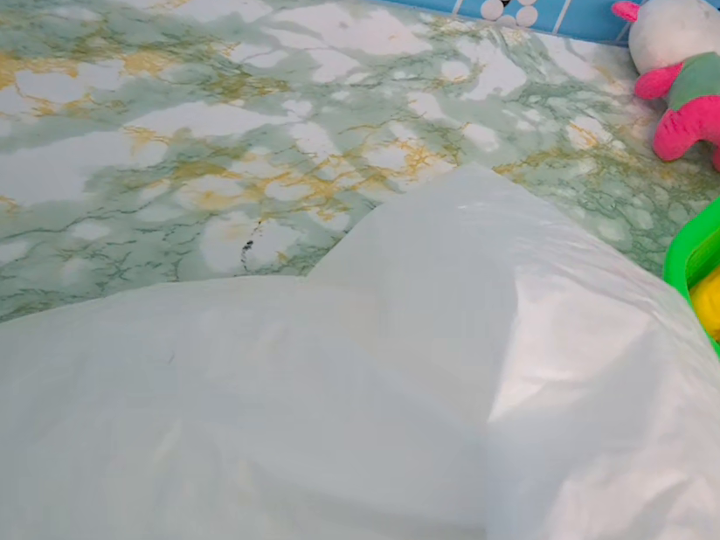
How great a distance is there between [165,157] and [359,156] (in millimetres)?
128

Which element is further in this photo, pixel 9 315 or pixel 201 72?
pixel 201 72

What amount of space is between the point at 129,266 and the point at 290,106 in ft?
0.53

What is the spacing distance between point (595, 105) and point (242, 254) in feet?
1.19

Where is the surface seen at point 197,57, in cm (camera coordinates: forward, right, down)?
(48.7, -11.3, -14.9)

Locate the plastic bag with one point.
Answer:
(195,459)

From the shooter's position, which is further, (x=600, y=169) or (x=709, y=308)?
(x=600, y=169)

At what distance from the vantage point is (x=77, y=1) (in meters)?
0.49

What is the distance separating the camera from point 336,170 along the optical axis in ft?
1.50

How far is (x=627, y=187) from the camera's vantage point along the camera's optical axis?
0.50 metres

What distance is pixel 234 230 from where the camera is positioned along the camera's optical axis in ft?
1.37

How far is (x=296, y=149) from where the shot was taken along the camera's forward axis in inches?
18.05

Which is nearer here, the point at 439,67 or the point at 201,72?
the point at 201,72

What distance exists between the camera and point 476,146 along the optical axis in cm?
49.2

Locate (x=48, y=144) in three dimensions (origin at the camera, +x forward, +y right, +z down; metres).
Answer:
(0.430, -0.182, -0.073)

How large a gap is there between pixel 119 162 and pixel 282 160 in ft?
0.32

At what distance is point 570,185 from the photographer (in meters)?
0.49

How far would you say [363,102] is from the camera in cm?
49.4
